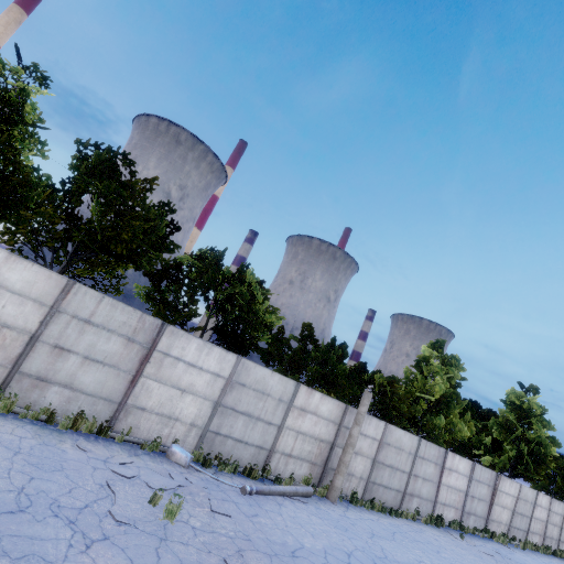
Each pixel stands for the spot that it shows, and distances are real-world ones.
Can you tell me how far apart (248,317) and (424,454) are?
1227 cm

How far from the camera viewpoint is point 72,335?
36.0 feet

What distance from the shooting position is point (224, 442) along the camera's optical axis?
43.4 ft

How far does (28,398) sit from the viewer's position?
10425 millimetres

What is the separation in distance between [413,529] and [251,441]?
28.7 feet

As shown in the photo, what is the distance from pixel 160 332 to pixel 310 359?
41.1ft

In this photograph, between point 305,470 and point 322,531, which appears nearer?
point 322,531

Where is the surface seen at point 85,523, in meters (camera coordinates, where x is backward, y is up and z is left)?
(-6.40, -4.23, 3.41)

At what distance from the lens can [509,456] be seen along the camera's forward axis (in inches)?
1137

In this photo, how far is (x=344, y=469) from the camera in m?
14.5

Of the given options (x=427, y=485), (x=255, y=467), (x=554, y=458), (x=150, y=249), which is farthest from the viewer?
(x=554, y=458)

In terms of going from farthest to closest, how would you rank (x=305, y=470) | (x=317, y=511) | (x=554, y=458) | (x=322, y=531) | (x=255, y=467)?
(x=554, y=458)
(x=305, y=470)
(x=255, y=467)
(x=317, y=511)
(x=322, y=531)

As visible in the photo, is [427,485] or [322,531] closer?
[322,531]

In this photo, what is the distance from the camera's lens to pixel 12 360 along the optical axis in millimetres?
10270

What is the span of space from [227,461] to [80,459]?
5.80 m

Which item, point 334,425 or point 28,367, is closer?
point 28,367

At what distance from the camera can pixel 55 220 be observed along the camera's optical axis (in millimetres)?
14386

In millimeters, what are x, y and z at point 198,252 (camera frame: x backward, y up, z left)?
(-20108, 1608, 4587)

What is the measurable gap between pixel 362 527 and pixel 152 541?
9.07 metres

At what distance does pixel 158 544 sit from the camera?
6643 millimetres

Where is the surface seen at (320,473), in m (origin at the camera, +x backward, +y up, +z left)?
(-15.32, -8.36, -1.71)

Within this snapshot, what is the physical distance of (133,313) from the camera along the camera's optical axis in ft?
38.7

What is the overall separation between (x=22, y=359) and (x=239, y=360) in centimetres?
650
